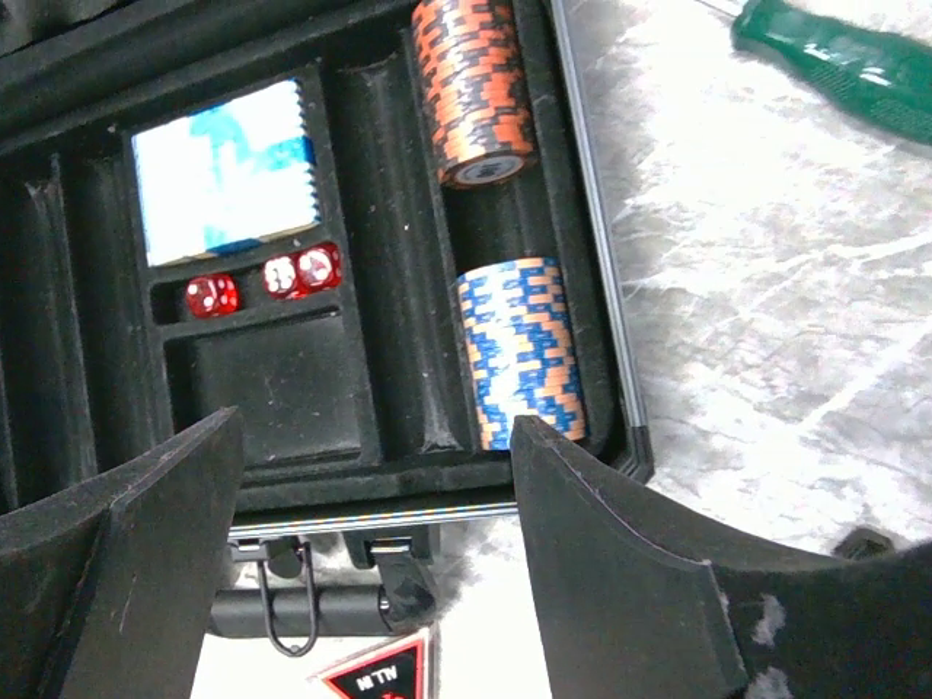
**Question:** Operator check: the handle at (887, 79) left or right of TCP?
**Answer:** right

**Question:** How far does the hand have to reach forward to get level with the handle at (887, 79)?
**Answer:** about 0.121 m

